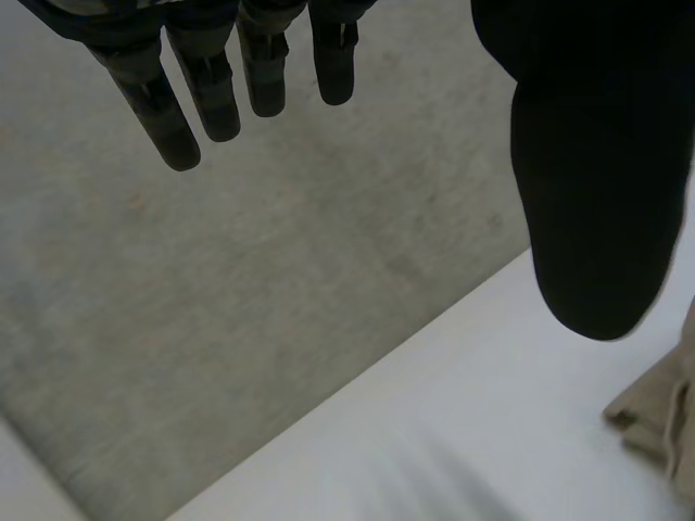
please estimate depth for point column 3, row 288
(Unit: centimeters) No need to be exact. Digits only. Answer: 59
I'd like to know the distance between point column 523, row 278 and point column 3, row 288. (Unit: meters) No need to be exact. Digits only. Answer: 0.74
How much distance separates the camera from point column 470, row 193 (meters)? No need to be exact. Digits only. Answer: 0.72
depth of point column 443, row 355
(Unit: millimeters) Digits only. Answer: 567
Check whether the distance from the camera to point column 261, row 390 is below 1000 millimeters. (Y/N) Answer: Y
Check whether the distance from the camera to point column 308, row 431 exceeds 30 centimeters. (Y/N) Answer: Y
